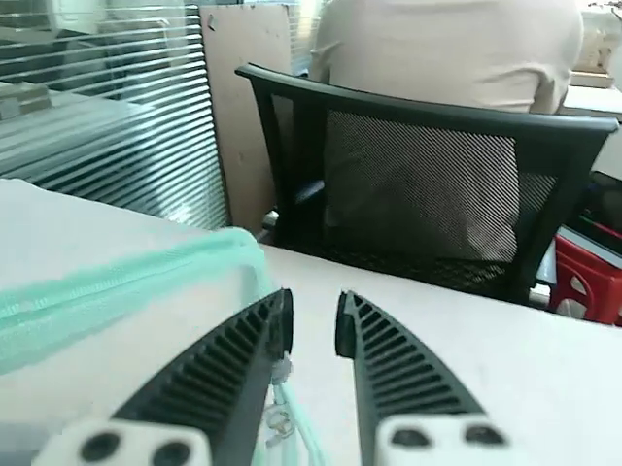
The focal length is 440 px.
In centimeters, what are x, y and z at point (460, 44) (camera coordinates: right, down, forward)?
(20.7, -28.0, 65.1)

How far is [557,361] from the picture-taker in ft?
1.430

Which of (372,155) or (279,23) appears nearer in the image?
(372,155)

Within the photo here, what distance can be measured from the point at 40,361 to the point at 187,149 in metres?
0.791

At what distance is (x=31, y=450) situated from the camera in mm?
325

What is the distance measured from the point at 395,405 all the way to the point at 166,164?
106.9cm

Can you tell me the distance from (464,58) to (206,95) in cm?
70.5

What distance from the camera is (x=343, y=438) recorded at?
352 mm

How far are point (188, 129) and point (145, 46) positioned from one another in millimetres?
219

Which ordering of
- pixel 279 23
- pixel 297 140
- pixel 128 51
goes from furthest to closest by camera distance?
1. pixel 279 23
2. pixel 128 51
3. pixel 297 140

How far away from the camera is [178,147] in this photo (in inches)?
42.66

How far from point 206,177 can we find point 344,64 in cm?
60.0

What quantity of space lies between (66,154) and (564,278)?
4.022ft

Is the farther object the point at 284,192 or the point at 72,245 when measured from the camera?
the point at 284,192

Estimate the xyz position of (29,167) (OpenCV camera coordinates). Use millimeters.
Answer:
(-512, -116, 773)

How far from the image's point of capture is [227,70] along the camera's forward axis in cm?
112.0

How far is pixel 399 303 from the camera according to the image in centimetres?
49.6

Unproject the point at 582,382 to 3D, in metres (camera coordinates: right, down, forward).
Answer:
(0.247, 0.141, 0.414)

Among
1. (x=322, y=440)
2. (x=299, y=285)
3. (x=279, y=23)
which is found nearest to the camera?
(x=322, y=440)

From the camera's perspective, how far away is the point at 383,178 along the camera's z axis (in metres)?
0.642

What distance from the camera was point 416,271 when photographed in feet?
2.310

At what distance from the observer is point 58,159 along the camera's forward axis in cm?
82.1

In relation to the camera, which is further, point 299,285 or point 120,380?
point 299,285
